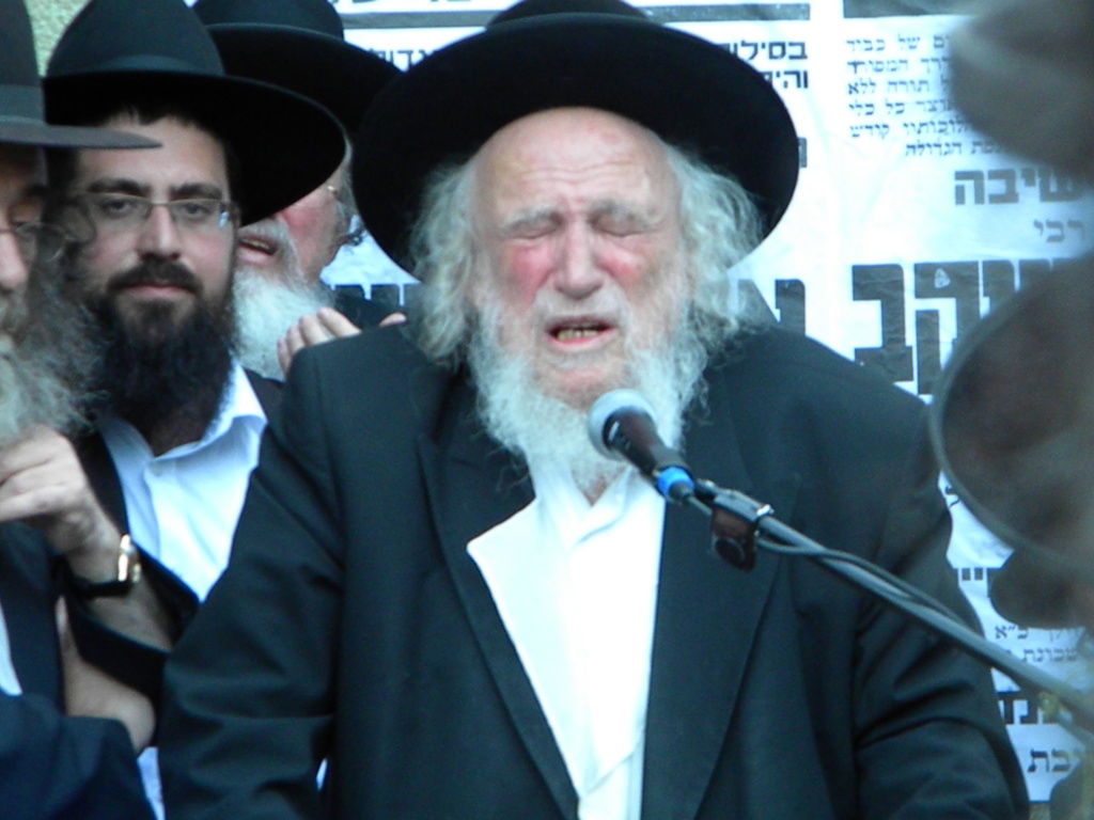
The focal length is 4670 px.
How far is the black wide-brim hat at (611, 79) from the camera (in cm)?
362.0
